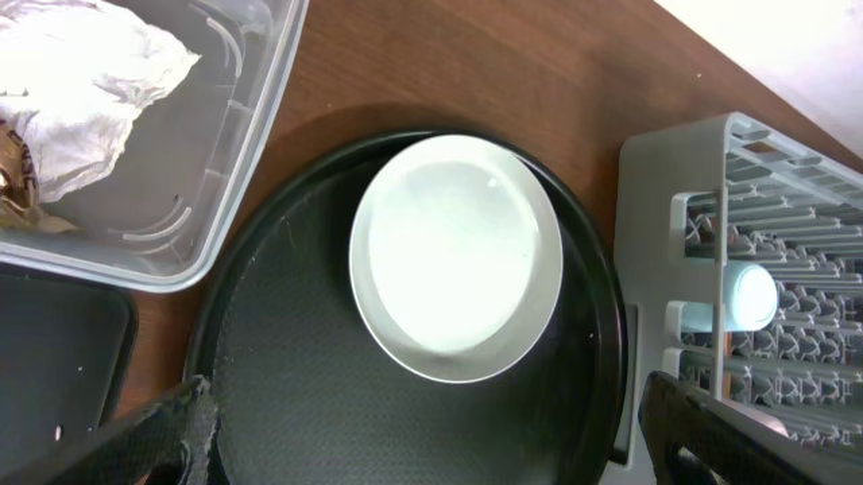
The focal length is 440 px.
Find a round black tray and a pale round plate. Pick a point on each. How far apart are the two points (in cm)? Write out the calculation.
Round black tray: at (270, 364), depth ≈ 28.4 cm
Pale round plate: at (456, 256), depth ≈ 35.2 cm
Gap in the image plane ≈ 14.2 cm
Depth gap = 35.2 − 28.4 = 6.8 cm
Straight-line distance = √(gap in the image plane² + depth gap²) = √(14.2² + 6.8²) = 15.7 cm
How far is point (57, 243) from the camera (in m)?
0.214
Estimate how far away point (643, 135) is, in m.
0.449
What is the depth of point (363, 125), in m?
0.326
